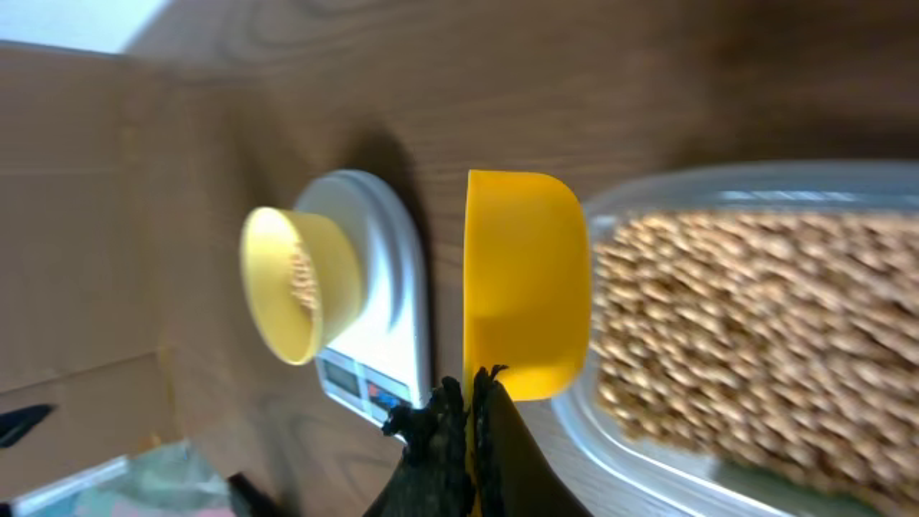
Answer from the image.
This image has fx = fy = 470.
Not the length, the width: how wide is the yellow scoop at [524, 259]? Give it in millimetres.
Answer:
32
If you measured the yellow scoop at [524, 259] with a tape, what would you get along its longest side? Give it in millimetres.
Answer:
60
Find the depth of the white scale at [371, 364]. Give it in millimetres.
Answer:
387
